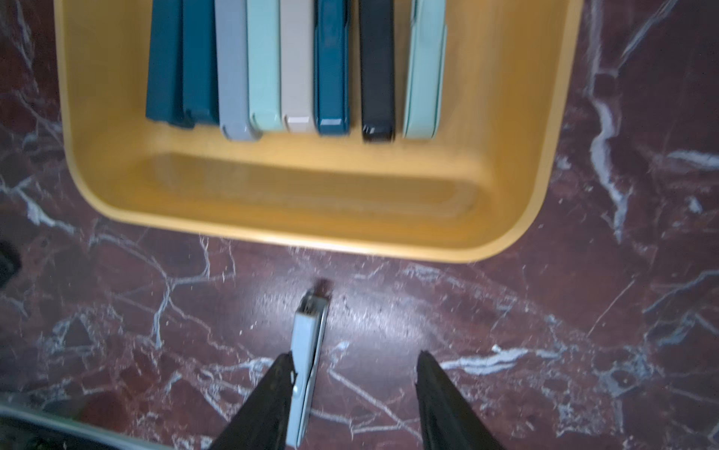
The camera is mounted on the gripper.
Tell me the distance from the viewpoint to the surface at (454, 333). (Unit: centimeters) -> 24.8 centimeters
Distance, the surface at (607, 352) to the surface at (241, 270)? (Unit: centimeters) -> 36.1 centimeters
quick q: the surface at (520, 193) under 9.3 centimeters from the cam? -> no
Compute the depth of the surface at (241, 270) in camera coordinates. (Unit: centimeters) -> 27.1 centimeters
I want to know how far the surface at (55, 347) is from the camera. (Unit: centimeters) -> 31.7 centimeters
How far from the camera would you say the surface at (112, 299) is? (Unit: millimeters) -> 297 millimeters
